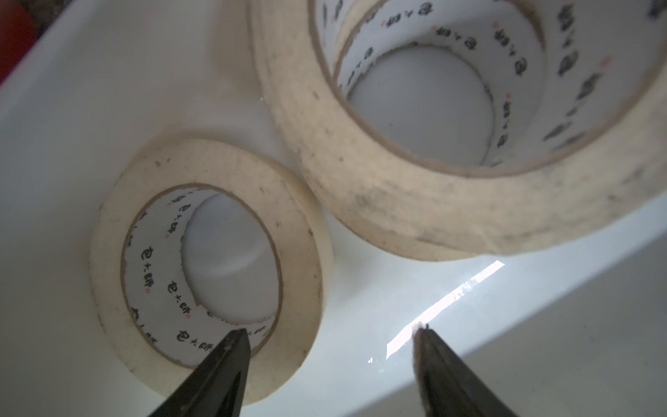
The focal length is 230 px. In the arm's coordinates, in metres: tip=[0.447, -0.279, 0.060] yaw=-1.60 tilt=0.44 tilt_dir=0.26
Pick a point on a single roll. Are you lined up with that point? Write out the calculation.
Single roll: at (118, 253)
Where the gripper would land: (340, 296)
Gap right in the picture ~ -0.101 m
Gap up in the picture ~ 0.030 m
Picture right, in the arm's axes = (cos(yaw), sin(yaw)) = (cos(-1.60), sin(-1.60)) = (-0.029, -1.000)
Picture up, in the arm's axes = (-sin(yaw), cos(yaw)) = (1.000, -0.029)
Move = gap right * picture right + gap up * picture up = -0.101 * (-0.029, -1.000) + 0.030 * (1.000, -0.029) = (0.033, 0.100) m
New position = tip + move = (0.447, -0.279) + (0.033, 0.100) = (0.480, -0.179) m
Distance to move = sqrt(0.033**2 + 0.100**2) = 0.105 m
Lined up (within 0.02 m)? 0.105 >= 0.02, so no
